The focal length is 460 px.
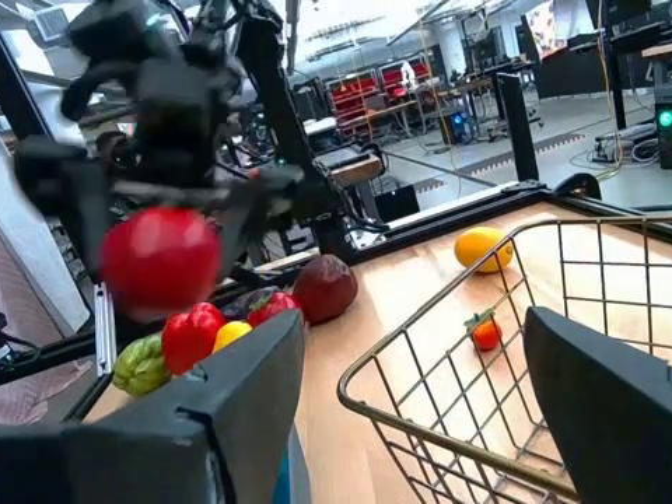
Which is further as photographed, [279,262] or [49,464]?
[279,262]

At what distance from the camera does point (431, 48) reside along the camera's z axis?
455.4 cm

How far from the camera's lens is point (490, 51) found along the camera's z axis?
4499 millimetres

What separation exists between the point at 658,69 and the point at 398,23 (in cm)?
238.0

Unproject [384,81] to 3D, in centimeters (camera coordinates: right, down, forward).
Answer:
(50.4, -174.9, 463.8)

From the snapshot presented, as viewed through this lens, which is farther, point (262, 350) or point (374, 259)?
point (374, 259)

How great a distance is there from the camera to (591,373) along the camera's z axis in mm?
75

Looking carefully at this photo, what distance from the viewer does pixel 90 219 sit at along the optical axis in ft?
1.003

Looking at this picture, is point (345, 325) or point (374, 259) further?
point (374, 259)

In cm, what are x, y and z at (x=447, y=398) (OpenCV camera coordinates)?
(9.2, 12.1, 36.8)

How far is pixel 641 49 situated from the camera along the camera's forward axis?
10.784ft

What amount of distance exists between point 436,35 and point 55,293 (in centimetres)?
403.9

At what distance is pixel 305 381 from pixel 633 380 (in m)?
0.424

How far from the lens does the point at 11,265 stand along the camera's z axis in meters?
2.939

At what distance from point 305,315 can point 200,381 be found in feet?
1.681

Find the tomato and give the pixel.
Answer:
(160, 259)

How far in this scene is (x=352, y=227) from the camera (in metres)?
0.817

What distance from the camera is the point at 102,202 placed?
311 mm
